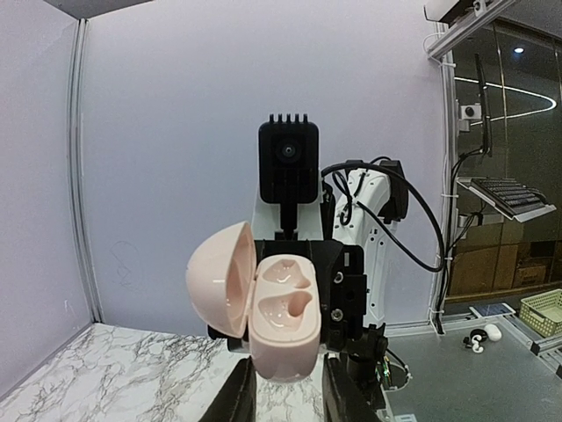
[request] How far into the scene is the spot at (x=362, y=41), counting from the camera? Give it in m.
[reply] About 0.627 m.
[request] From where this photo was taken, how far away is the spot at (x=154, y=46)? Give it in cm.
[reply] I'd estimate 65.5 cm.
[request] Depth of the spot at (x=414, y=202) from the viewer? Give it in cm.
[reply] Maybe 68.7 cm.
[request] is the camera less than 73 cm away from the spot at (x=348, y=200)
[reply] yes
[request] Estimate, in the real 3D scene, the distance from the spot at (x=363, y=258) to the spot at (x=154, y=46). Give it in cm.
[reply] The distance is about 78.6 cm.
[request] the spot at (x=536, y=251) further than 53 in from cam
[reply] yes
